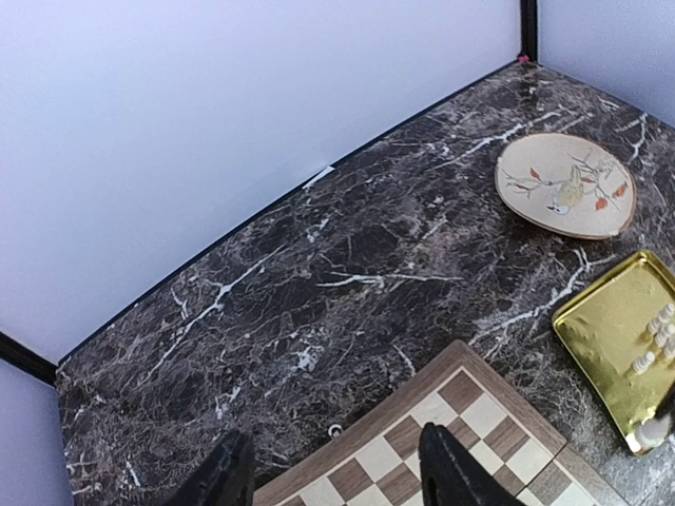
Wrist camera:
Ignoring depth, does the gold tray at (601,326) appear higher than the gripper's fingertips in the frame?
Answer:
Yes.
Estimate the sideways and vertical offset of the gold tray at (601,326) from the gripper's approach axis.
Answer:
You'd move 27.5 centimetres to the right and 9.8 centimetres down.
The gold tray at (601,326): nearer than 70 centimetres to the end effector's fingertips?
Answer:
yes
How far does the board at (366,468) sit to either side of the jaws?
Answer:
Approximately 2.9 centimetres to the right.
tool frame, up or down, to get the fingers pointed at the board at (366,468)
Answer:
In the end effector's frame, the vertical direction toward the board at (366,468) is down.
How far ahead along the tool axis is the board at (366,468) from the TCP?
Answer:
11.1 centimetres more.
